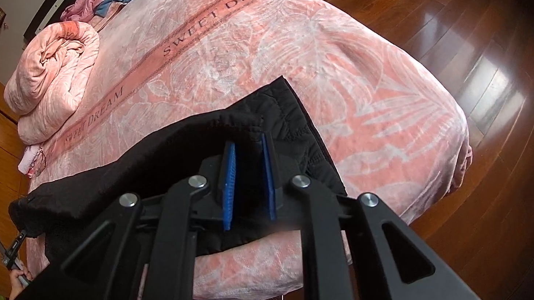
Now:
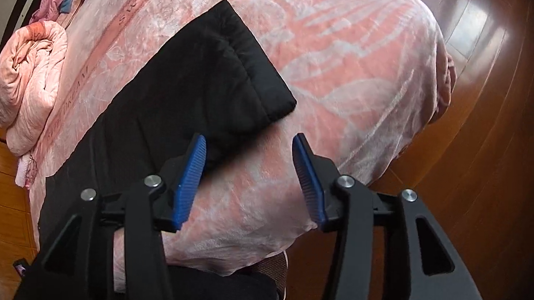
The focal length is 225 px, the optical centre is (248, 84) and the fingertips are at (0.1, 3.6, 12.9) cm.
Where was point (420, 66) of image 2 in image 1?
[445, 165]
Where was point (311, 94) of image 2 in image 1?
[359, 189]
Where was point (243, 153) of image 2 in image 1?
[293, 229]
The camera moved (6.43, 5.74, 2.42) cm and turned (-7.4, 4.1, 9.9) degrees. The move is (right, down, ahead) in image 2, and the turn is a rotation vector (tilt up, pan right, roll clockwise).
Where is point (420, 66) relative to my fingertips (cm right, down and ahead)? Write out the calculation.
In image 1: (445, 165)
Lens distortion: too large to triangulate
Depth ≈ 20.2 cm
Right of the camera ≈ 19.8 cm
Down from the camera ≈ -2.1 cm
Offset = (right, down, depth) − fingertips = (19.8, -2.1, 20.2) − (0.1, 3.6, 12.9) = (19.7, -5.7, 7.3) cm
Between the fingers? no
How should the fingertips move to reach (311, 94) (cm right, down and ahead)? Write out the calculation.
In image 1: (359, 189)
Lens distortion: too large to triangulate
Depth ≈ 20.4 cm
Right of the camera = (x − centre x) × depth / focal length = (311 − 248) × 20.4 / 225 = 5.7 cm
Down from the camera = (y − centre y) × depth / focal length = (94 − 84) × 20.4 / 225 = 0.9 cm
Offset = (right, down, depth) − fingertips = (5.7, 0.9, 20.4) − (0.1, 3.6, 12.9) = (5.6, -2.7, 7.5) cm
Between the fingers? no
